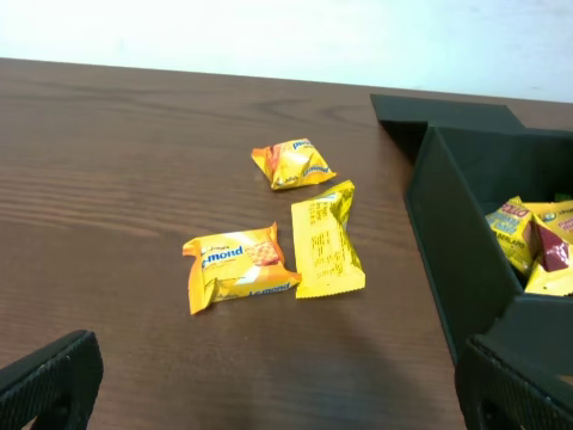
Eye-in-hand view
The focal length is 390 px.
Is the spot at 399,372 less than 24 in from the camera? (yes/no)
yes
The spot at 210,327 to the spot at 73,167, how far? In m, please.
about 0.241 m
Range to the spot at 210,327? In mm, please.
about 265 mm
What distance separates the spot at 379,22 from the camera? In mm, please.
about 553 mm
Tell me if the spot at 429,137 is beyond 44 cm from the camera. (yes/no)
no
